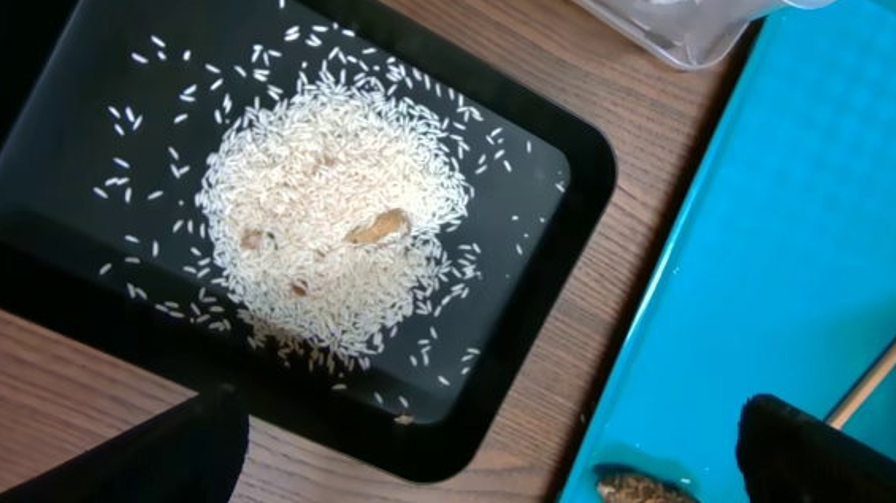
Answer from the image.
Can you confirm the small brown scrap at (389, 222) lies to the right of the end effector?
No
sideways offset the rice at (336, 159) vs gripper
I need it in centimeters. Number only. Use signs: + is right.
-7.6
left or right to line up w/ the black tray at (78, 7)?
left
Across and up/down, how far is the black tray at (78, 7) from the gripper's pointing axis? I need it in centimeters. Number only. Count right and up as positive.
(-19.1, 6.2)
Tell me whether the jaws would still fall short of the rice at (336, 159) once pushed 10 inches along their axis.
No
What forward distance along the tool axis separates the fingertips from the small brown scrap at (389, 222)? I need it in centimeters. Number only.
15.8
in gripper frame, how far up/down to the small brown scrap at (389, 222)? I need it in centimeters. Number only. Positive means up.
-3.5
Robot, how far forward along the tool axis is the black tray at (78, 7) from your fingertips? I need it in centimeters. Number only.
18.5
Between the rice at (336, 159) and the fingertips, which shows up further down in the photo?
The fingertips
